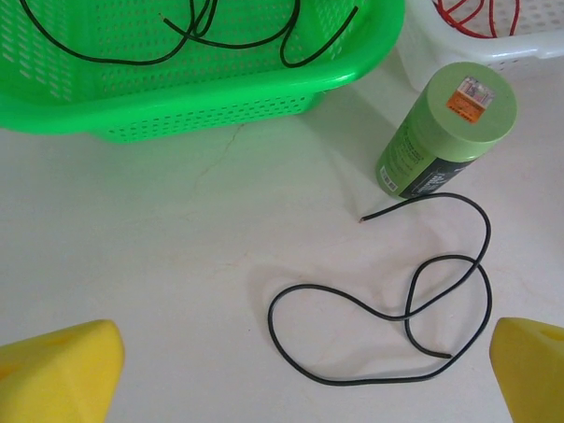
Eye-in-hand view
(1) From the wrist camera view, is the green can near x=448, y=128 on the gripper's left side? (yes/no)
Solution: no
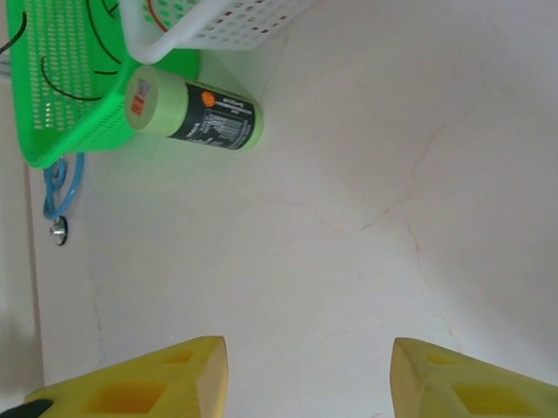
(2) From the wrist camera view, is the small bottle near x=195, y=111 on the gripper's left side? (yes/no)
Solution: yes
